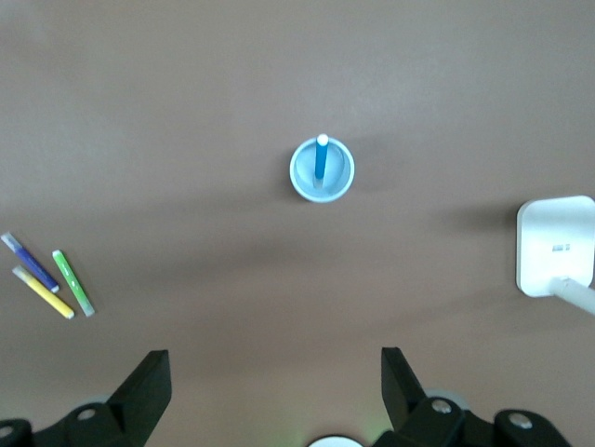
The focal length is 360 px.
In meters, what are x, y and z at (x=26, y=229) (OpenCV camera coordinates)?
(-0.499, 0.008, 0.650)

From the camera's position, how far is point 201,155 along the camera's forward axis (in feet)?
1.98

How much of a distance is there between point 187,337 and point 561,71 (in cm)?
77.5

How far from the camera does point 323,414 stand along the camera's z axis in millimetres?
708

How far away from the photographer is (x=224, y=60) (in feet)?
1.86

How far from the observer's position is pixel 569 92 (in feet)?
1.81

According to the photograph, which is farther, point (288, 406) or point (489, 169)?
point (288, 406)

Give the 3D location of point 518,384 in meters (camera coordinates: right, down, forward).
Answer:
(0.411, 0.299, 0.670)

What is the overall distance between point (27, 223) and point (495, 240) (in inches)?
32.67

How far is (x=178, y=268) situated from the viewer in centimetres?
65.2

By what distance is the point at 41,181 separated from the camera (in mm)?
628

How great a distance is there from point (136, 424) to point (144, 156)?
1.849 ft

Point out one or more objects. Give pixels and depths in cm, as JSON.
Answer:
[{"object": "pale blue cup", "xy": [299, 182], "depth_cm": 54.6}, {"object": "blue marker", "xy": [321, 163], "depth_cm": 52.9}]

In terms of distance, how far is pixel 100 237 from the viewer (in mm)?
646

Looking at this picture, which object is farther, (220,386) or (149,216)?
(220,386)

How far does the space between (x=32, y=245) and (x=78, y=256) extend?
0.09 meters

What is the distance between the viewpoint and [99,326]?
0.69 metres

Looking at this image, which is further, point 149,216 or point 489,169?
point 149,216
